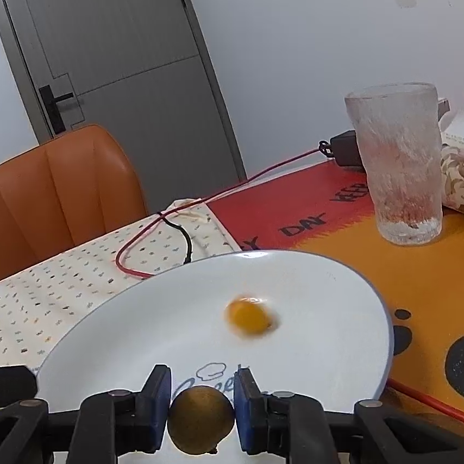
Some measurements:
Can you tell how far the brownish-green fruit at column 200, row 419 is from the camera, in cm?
Around 11.6 centimeters

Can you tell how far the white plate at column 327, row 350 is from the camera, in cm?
Around 21.4 centimeters

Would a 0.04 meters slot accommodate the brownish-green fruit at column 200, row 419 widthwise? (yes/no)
Yes

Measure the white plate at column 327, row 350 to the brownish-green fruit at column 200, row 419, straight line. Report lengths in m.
Around 0.120 meters

